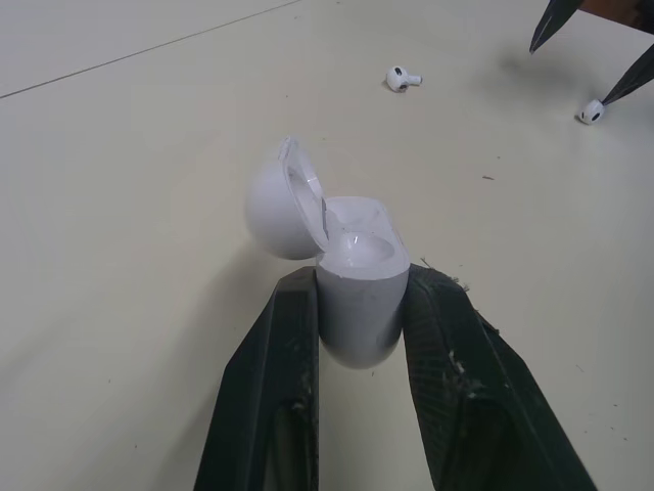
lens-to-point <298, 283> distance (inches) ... 3.2
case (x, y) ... <359, 284>
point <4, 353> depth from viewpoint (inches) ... 4.8
